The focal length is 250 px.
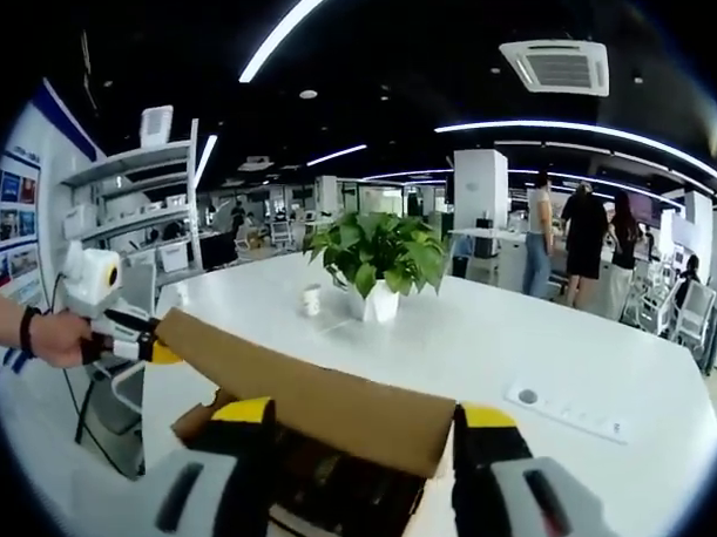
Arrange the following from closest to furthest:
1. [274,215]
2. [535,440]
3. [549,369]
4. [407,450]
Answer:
[407,450], [535,440], [549,369], [274,215]

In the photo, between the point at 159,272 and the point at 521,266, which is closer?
the point at 159,272

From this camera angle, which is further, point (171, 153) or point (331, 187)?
point (331, 187)

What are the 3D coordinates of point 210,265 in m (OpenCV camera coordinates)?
(-1.497, -0.056, 2.184)

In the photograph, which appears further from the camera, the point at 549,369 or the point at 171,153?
the point at 171,153

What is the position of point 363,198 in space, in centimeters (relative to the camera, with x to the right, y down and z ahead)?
(11.5, -175.8, 603.4)

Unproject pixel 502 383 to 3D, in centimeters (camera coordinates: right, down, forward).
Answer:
(27.8, 21.6, 37.6)

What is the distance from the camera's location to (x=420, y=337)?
581mm

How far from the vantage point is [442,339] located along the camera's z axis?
1.836 feet

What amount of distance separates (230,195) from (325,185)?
247.0cm

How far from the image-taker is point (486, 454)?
5.8 centimetres

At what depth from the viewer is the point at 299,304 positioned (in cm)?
81.7

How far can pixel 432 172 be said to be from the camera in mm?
5632

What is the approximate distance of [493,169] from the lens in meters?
4.54

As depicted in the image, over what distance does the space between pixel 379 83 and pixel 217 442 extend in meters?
3.54

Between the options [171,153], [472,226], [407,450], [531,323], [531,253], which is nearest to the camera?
[407,450]

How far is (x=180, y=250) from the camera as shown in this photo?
1.72m

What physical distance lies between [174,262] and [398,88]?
3.33 meters

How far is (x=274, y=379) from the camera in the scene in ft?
0.42

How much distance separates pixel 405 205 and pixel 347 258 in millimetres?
5527

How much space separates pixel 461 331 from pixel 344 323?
32.1 cm

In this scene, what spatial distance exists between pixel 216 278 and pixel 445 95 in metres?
3.57

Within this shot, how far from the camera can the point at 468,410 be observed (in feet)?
0.29
